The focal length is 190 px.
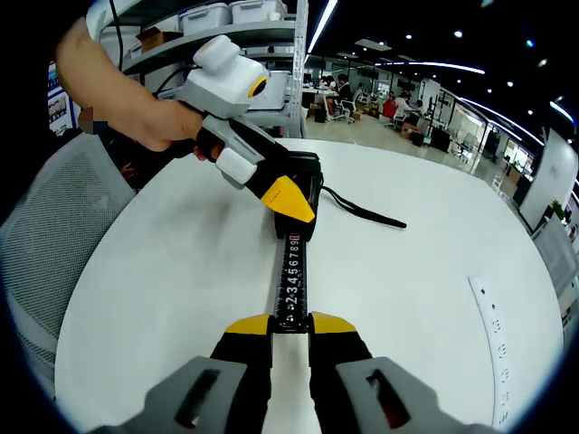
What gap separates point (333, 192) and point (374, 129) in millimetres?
4399

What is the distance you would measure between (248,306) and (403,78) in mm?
6557

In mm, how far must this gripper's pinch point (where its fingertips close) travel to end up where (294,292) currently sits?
14

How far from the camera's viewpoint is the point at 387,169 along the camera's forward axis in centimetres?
39.0

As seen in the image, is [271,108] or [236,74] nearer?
[236,74]

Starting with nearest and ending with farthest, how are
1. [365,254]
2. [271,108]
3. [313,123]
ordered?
[365,254] < [271,108] < [313,123]

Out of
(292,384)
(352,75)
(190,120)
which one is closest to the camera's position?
(292,384)

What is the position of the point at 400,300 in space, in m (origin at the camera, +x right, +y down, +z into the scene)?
(0.111, 0.080, 0.164)

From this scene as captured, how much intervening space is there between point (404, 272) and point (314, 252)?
11.1 centimetres

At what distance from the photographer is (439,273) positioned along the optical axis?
0.611ft

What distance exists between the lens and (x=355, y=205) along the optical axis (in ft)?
0.861

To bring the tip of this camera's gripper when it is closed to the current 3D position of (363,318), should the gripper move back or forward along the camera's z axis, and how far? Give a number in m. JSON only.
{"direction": "forward", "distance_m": 0.027}

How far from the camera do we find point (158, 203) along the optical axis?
0.263 m

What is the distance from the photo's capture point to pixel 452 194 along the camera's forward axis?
0.345m

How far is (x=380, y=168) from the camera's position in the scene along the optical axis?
388 mm

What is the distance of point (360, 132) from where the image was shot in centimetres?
334.4

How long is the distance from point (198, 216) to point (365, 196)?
26.0 cm

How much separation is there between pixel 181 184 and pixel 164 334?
0.266 m

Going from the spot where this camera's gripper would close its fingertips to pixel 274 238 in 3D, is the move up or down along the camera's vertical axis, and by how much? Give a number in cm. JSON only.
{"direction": "up", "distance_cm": 4.5}

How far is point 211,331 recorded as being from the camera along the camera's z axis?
0.447ft

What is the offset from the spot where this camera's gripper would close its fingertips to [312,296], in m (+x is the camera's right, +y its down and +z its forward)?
(0.015, 0.006, 0.045)

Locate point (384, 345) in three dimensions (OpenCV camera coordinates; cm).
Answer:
(8.2, 10.9, 13.0)

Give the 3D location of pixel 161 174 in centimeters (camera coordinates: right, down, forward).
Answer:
(-28.7, -10.7, 33.6)

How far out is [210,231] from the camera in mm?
225

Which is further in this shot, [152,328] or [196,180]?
[196,180]

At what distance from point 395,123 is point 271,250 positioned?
5.161 metres

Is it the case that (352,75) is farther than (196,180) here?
Yes
